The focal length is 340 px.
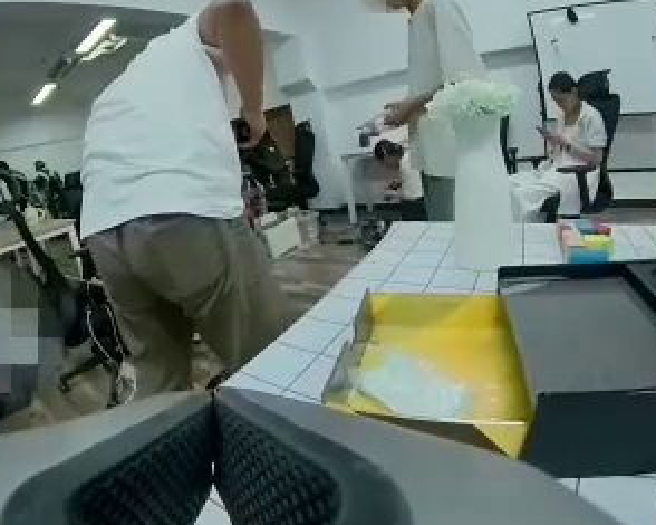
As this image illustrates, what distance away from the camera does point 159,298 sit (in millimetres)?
654

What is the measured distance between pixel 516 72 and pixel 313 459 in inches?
140.75

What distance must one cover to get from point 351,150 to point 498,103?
3.289 m

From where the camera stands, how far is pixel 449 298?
41.3cm

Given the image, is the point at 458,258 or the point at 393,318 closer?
the point at 393,318

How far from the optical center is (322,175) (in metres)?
3.899

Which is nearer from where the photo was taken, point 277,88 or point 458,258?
point 458,258

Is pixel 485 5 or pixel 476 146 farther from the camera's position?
pixel 485 5

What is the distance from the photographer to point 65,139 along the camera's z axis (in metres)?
3.891

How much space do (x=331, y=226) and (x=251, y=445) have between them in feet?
11.735

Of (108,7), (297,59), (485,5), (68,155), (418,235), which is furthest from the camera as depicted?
(68,155)

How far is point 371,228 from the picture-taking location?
3003mm

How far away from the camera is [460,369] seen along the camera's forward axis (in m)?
0.359

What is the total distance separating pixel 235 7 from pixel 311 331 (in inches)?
24.13

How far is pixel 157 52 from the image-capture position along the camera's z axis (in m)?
0.576

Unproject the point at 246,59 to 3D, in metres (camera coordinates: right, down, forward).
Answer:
(-0.148, -0.417, 0.603)

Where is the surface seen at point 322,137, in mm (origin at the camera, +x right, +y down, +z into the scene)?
(-21, -1417, 3745)

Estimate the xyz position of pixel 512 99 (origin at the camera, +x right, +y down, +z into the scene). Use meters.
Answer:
(0.271, -0.216, 0.445)

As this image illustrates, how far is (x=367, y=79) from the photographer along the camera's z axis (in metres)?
3.339

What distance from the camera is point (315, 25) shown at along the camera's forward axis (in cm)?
327.8

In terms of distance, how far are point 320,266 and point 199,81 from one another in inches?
84.16

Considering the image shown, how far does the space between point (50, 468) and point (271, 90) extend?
427.3cm

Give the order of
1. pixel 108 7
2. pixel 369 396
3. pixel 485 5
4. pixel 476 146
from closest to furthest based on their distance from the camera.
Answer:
pixel 369 396
pixel 476 146
pixel 108 7
pixel 485 5
